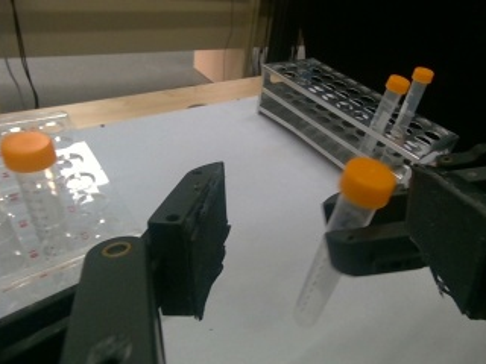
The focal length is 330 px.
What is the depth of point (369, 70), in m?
1.25
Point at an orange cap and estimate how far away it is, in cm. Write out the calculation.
Position in the image: (368, 182)
Edges: (344, 171), (390, 194)
Size in pixels = √((390 − 344)² + (194 − 171)²) = 51 px
True size ≈ 2.0 cm
Distance from the camera = focal length × true size ÷ size in pixels = 330 × 2.0 ÷ 51 = 12.9 cm
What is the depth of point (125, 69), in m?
2.09
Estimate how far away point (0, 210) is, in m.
0.16
